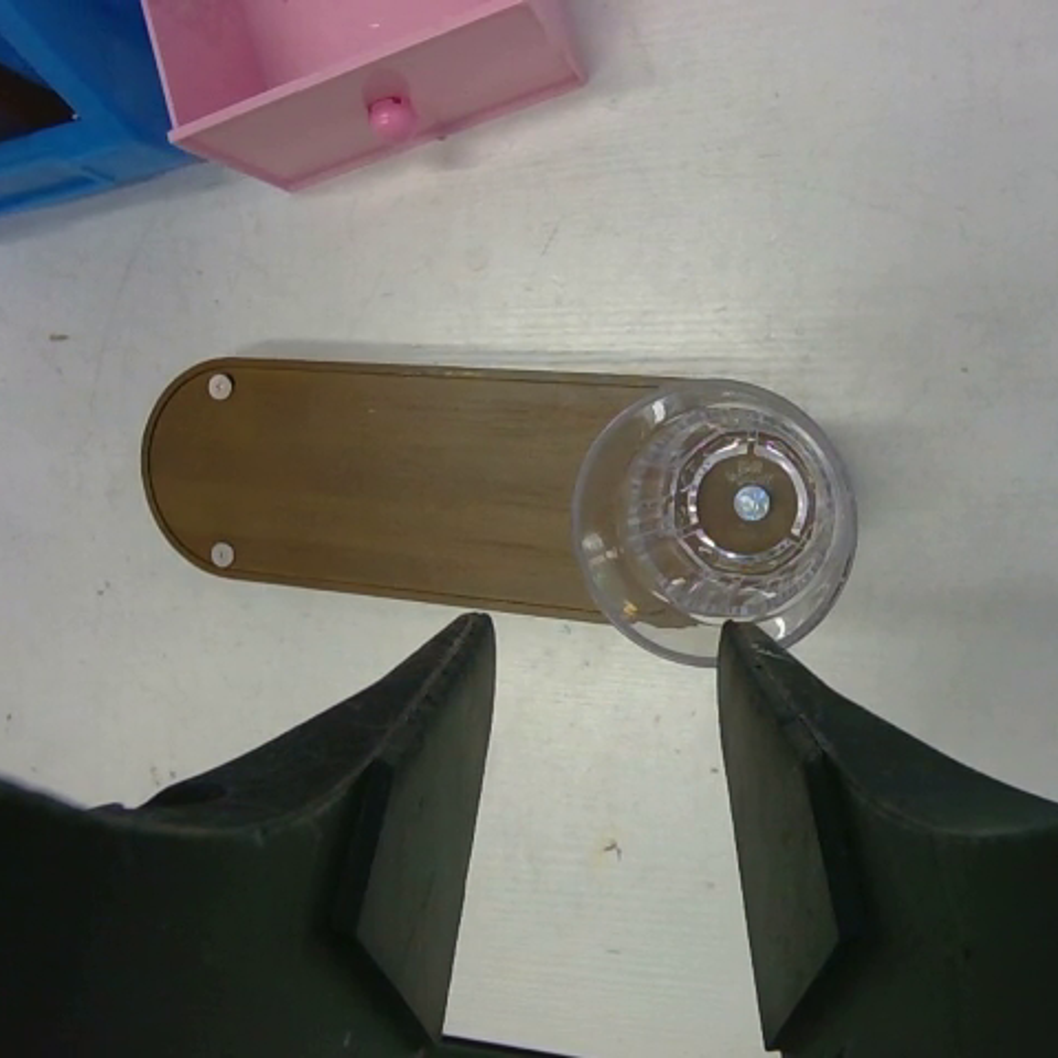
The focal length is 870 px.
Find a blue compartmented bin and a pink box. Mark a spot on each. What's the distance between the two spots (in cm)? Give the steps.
Blue compartmented bin: pixel (87, 49), depth: about 33.2 cm
Pink box: pixel (294, 93), depth: about 31.5 cm
Gap across the image: about 9.1 cm
Depth gap = 33.2 - 31.5 = 1.7 cm
Straight-line distance = sqrt(gap across the image^2 + depth gap^2) = sqrt(9.1^2 + 1.7^2) = 9.3 cm
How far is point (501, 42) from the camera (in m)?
0.32
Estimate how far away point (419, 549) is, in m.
0.37
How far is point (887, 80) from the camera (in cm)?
33.3
